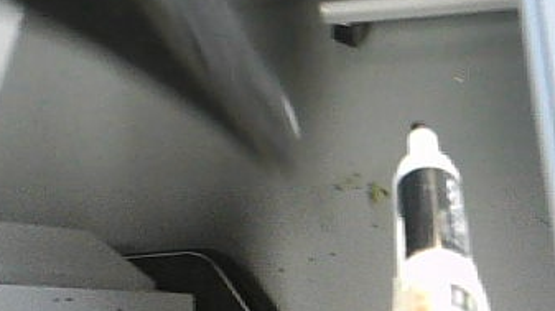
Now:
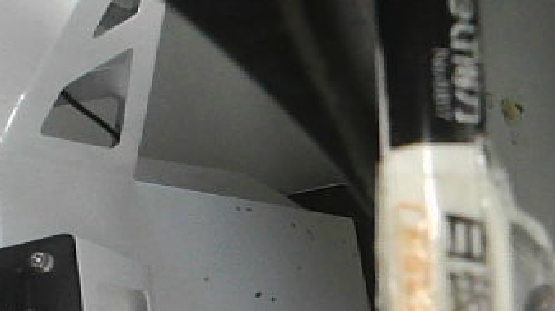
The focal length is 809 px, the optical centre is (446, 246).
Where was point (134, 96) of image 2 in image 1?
out of view
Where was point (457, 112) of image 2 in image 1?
moved
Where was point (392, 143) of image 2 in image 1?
moved
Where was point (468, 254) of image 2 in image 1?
moved
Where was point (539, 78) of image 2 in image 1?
hidden
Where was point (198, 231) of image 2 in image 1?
out of view
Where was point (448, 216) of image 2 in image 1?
moved
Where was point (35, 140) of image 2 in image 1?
out of view
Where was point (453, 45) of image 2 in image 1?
moved
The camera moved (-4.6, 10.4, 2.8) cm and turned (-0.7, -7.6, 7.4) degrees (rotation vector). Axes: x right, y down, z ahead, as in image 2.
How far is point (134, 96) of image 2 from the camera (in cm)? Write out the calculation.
In image 1: out of view, so can't triangulate
Depth by eye ≈ 53.3 cm
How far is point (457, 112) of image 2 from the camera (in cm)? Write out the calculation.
In image 1: it moved, so can't triangulate
Depth by eye ≈ 11.0 cm
